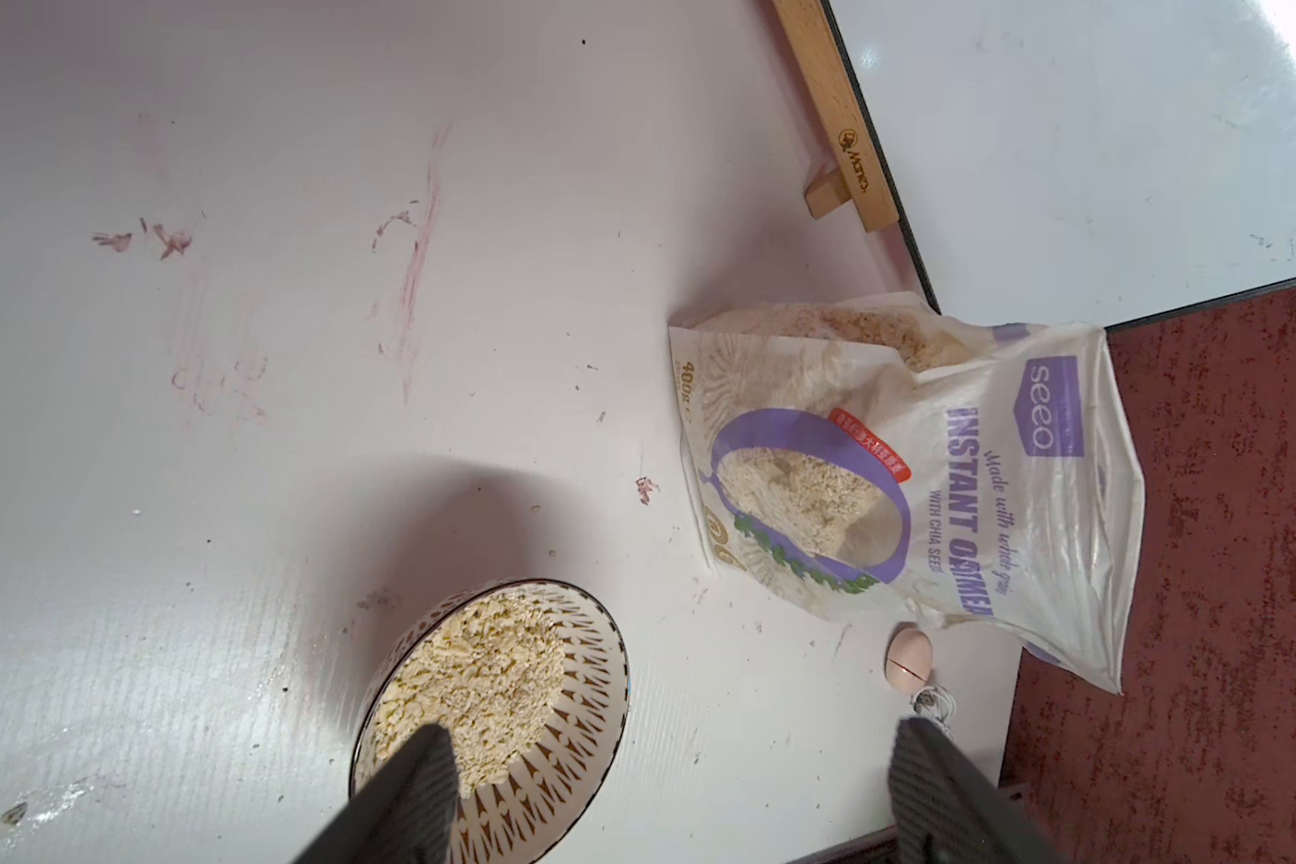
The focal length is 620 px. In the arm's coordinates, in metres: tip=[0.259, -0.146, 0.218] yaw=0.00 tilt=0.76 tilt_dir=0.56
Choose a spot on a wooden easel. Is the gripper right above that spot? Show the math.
Wooden easel: pixel (810, 41)
Where the gripper would land: (356, 489)
Gap right in the picture ≈ 0.217 m
Gap up in the picture ≈ 0.204 m
Picture right, in the arm's axes = (cos(yaw), sin(yaw)) = (cos(0.00), sin(0.00)) = (1.000, 0.000)
Picture up, in the arm's axes = (-sin(yaw), cos(yaw)) = (0.000, 1.000)
Move = gap right × picture right + gap up × picture up = 0.217 × (1.000, 0.000) + 0.204 × (0.000, 1.000) = (0.217, 0.204) m
Goal = tip + move = (0.259, -0.146) + (0.217, 0.204) = (0.476, 0.058) m
Distance to move = √(0.217² + 0.204²) = 0.298 m
Lined up (within 0.02 m)? 0.298 ≥ 0.02, so no
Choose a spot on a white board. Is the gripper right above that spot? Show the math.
White board: pixel (1137, 41)
Where the gripper would land: (356, 489)
Gap right in the picture ≈ 0.325 m
Gap up in the picture ≈ 0.194 m
Picture right, in the arm's axes = (cos(yaw), sin(yaw)) = (cos(0.00), sin(0.00)) = (1.000, 0.000)
Picture up, in the arm's axes = (-sin(yaw), cos(yaw)) = (0.000, 1.000)
Move = gap right × picture right + gap up × picture up = 0.325 × (1.000, 0.000) + 0.194 × (0.000, 1.000) = (0.325, 0.194) m
Goal = tip + move = (0.259, -0.146) + (0.325, 0.194) = (0.584, 0.048) m
Distance to move = √(0.325² + 0.194²) = 0.378 m
Lined up (within 0.02 m)? 0.378 ≥ 0.02, so no
